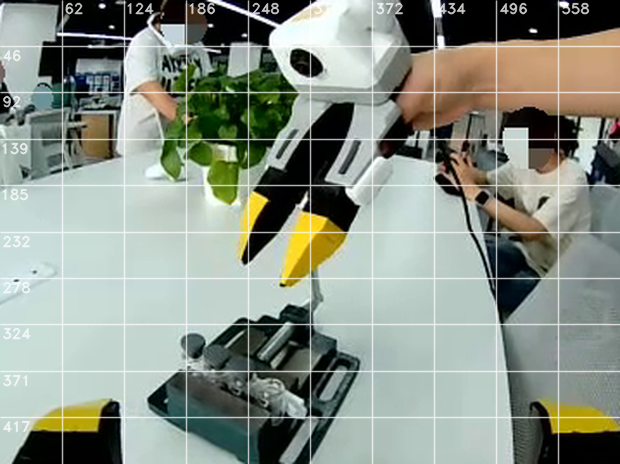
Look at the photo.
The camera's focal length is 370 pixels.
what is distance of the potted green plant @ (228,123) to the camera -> The potted green plant @ (228,123) has a depth from the camera of 0.667 m.
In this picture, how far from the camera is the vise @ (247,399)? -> The depth of the vise @ (247,399) is 0.226 m.
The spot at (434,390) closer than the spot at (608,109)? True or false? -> False
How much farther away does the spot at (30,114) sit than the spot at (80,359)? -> From the camera, the spot at (30,114) is more distant than the spot at (80,359) by 1.906 m.
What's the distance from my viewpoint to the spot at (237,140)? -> In this image, the depth of the spot at (237,140) is roughly 0.673 m.
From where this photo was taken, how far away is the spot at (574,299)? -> The estimated depth of the spot at (574,299) from the camera is 0.317 m.
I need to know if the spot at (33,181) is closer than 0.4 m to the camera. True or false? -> False
